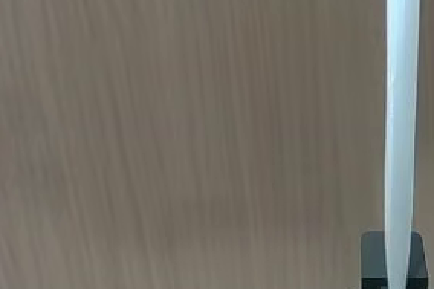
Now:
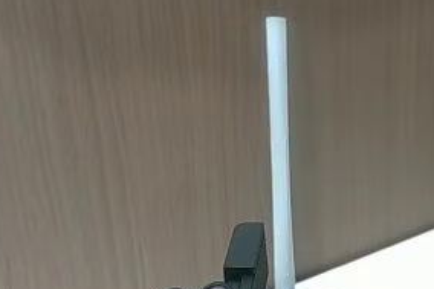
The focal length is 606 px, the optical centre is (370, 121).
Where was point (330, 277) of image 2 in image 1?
out of view
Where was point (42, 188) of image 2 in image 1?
out of view
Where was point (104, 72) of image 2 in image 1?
[162, 249]
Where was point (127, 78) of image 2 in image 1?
[187, 251]
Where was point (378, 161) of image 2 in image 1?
out of view
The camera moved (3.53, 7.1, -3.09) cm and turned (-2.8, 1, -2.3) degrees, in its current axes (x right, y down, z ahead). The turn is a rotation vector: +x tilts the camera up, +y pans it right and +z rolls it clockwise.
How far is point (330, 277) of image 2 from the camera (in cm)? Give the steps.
In image 1: out of view, so can't triangulate
Depth by eye ≈ 45.6 cm
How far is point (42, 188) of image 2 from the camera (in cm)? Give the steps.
In image 1: out of view, so can't triangulate
Depth by eye ≈ 32.2 cm
